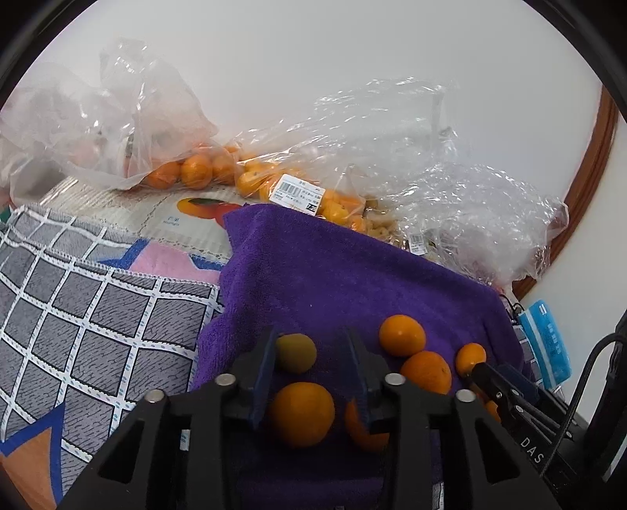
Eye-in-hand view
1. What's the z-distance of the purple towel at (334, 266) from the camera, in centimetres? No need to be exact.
22 cm
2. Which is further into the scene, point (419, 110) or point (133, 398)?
Point (419, 110)
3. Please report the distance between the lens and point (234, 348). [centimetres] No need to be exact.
11 cm
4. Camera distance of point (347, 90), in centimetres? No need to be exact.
21 cm
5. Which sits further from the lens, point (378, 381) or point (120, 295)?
Point (120, 295)
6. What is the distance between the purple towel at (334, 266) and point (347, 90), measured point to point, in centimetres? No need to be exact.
20 cm
